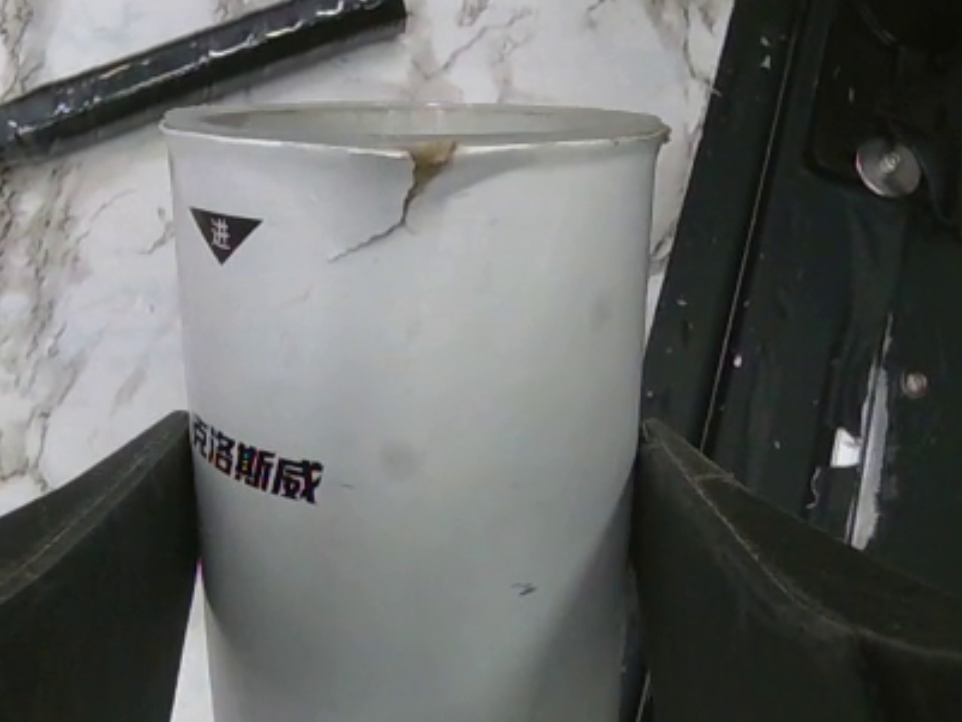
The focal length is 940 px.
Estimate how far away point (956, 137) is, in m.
0.426
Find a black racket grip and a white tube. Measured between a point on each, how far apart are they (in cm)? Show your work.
Black racket grip: at (145, 87), depth ≈ 36.0 cm
White tube: at (409, 461), depth ≈ 10.6 cm
Difference in the image plane ≈ 15.7 cm
Depth difference = 36.0 - 10.6 = 25.4 cm
Straight-line distance = √(difference in the image plane² + depth difference²) = √(15.7² + 25.4²) = 29.9 cm
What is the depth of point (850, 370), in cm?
38.9
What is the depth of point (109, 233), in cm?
36.4
